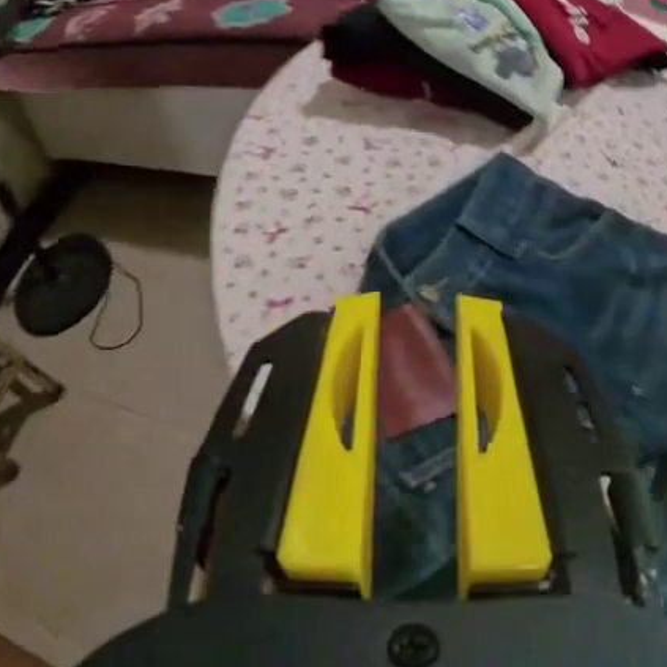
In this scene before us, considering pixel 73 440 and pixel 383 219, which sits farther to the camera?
pixel 73 440

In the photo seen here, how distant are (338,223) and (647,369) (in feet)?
0.98

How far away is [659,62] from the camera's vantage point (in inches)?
20.57

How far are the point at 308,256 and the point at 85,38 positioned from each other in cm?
109.4

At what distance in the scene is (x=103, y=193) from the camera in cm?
159.5

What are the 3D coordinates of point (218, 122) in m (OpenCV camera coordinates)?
(-0.324, -0.551, 1.098)

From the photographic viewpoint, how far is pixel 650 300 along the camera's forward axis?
0.32 metres

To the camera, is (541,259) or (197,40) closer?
(541,259)

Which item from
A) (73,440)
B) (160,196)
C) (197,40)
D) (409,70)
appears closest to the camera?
(409,70)

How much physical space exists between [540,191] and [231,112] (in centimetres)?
91.5

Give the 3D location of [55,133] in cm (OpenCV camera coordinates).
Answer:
(-98.8, -65.4, 130.5)

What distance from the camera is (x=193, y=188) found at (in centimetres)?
154.4

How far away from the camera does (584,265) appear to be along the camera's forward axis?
35.2 centimetres

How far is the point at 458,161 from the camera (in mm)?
445

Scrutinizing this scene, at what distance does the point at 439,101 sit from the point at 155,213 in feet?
4.22

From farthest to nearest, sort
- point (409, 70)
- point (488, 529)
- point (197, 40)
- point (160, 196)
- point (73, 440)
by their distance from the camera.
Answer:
point (160, 196), point (73, 440), point (197, 40), point (409, 70), point (488, 529)

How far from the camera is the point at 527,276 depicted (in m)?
0.35

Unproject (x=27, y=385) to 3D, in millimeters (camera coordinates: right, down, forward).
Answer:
(-950, 169, 1218)

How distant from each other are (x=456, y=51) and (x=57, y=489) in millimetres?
1334

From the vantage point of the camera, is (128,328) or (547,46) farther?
(128,328)

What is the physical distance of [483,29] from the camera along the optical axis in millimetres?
410

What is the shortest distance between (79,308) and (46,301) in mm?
145

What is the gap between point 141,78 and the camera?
39.36 inches
